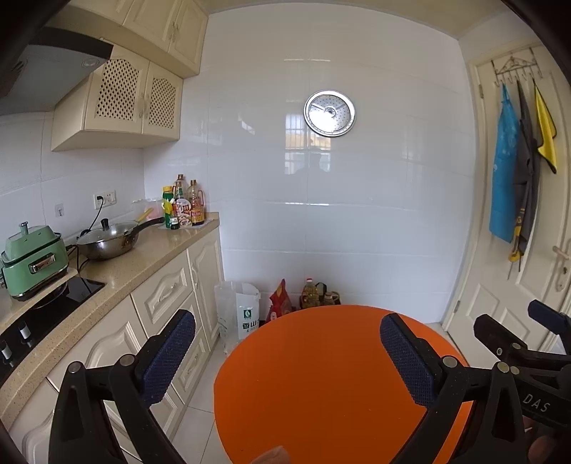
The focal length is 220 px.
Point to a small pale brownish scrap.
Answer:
(273, 456)

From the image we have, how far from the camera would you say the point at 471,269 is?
102.7 cm

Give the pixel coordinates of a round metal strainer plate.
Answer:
[329,112]

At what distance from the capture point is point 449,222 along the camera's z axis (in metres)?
1.019

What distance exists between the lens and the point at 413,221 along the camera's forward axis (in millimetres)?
1035

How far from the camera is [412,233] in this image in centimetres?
105.8

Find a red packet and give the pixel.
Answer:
[280,302]

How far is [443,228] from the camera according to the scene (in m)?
1.033

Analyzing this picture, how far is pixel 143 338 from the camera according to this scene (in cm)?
52.4

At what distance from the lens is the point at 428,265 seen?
43.21 inches

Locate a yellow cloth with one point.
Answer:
[546, 136]

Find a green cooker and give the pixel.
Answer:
[32, 262]

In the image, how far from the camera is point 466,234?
102.6 centimetres

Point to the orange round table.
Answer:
(321, 386)
